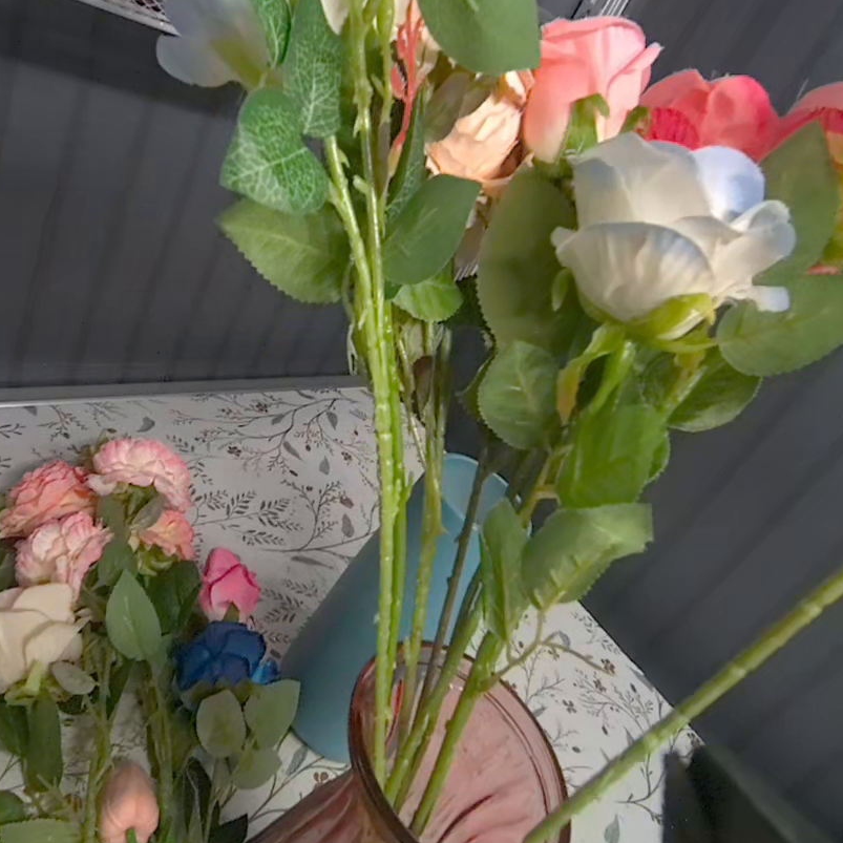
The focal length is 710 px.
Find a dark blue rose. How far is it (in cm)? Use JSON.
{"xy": [223, 657], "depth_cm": 45.2}
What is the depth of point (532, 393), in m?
0.27
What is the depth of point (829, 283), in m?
0.24
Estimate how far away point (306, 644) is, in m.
0.50
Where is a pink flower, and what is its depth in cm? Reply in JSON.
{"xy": [601, 54], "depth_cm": 25.9}
